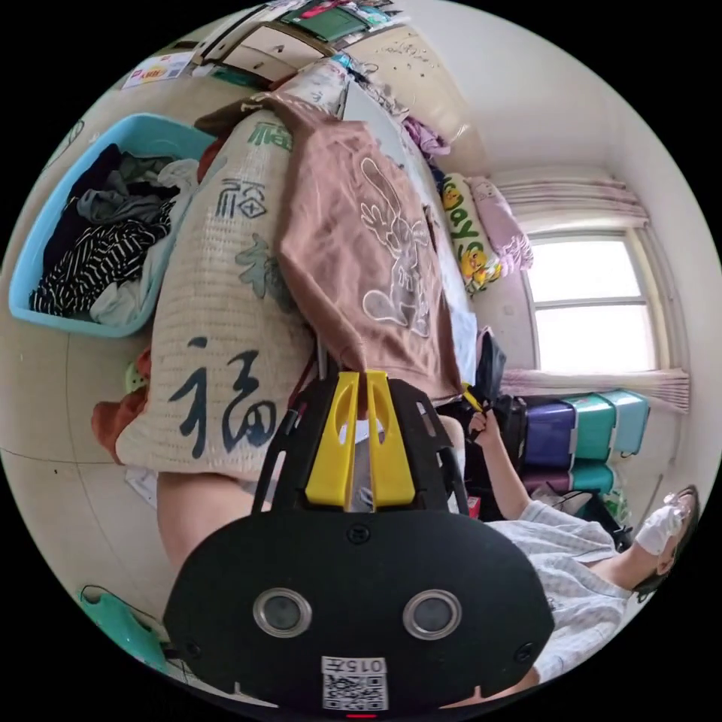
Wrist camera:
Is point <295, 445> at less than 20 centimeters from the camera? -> yes
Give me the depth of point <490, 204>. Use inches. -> The depth is 38 inches.
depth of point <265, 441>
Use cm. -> Looks like 16 centimeters.
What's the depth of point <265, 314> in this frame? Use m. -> About 0.17 meters.
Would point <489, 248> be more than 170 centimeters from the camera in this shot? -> no
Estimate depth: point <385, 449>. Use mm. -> Point <385, 449> sits about 76 millimeters away.
